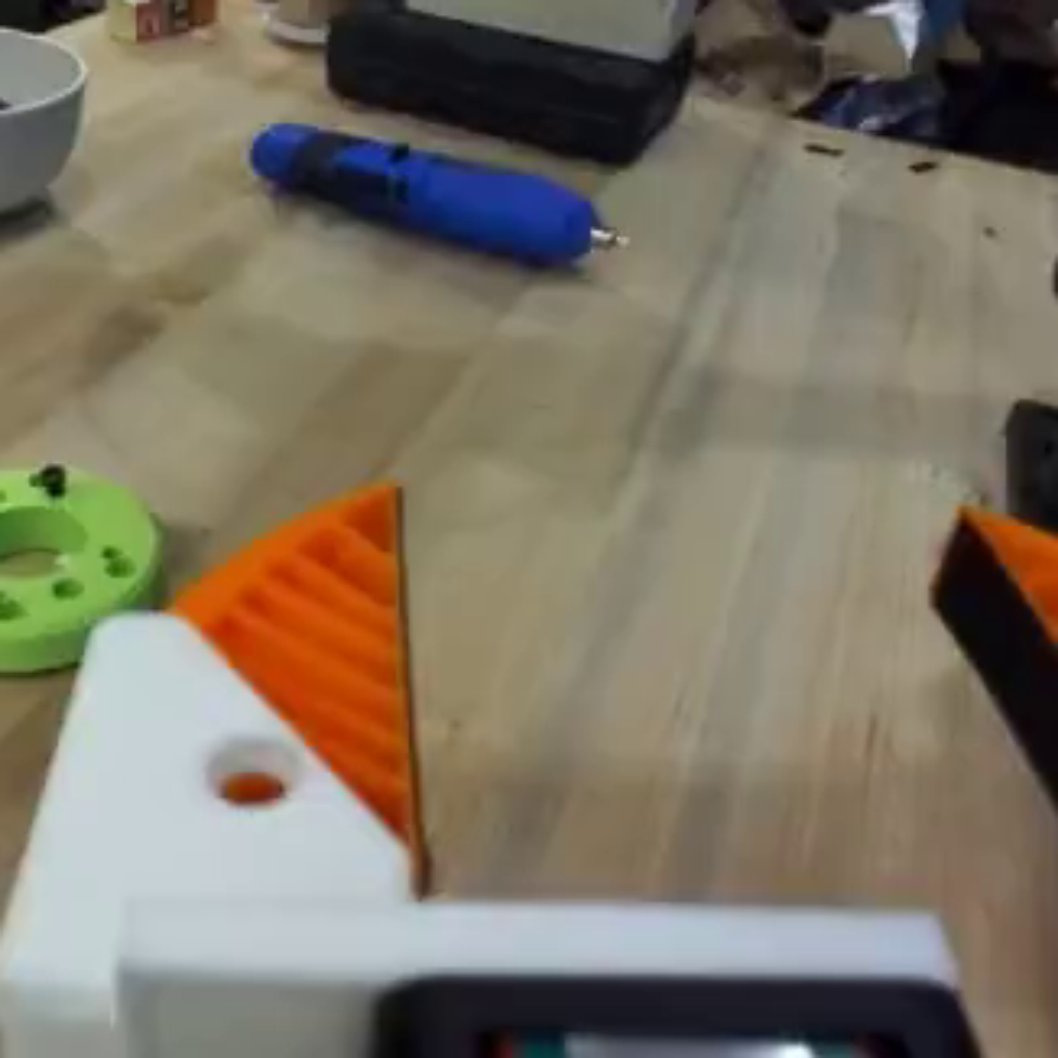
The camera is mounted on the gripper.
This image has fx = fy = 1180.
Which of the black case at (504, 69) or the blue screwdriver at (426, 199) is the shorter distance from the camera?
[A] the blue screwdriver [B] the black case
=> [A]
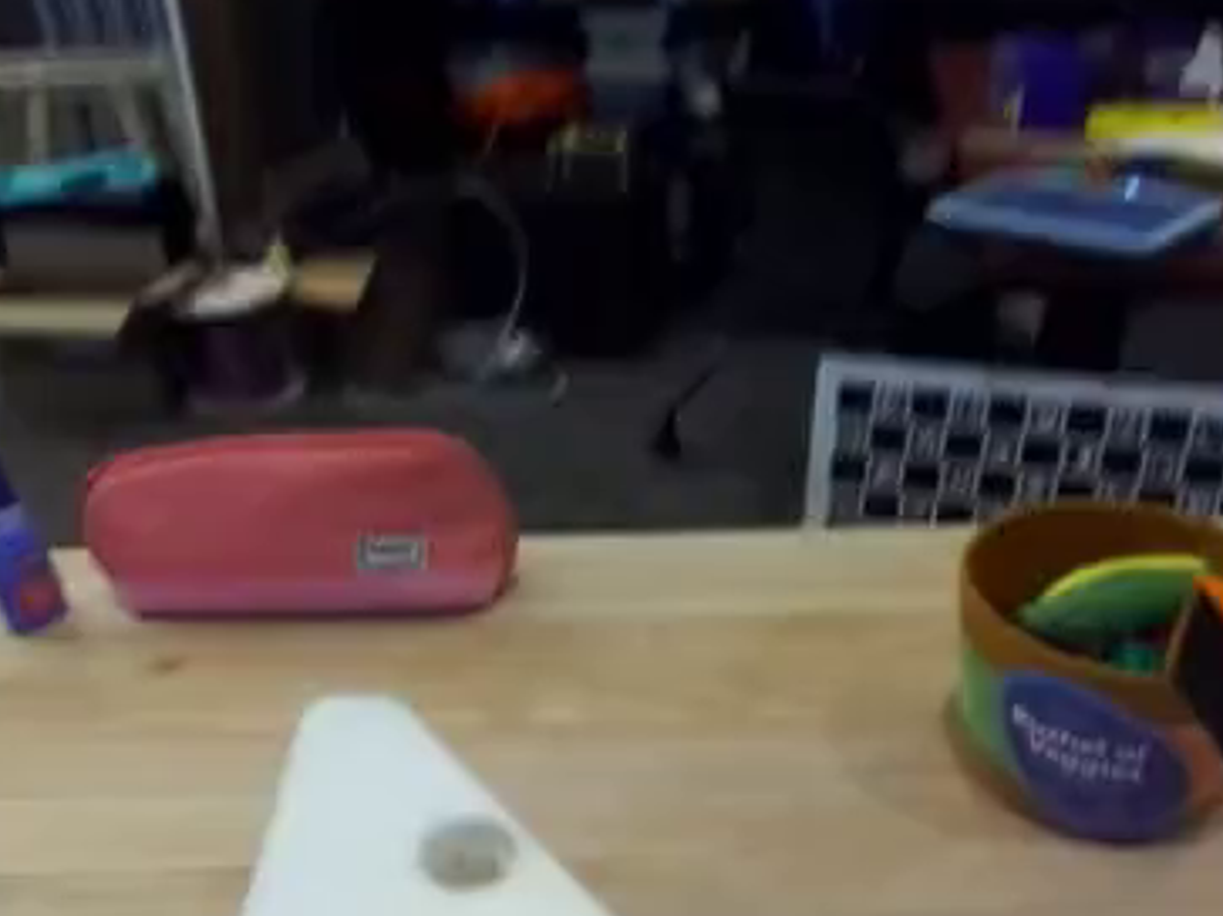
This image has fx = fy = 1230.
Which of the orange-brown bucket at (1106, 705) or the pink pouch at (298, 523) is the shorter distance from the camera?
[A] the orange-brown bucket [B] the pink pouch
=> [A]
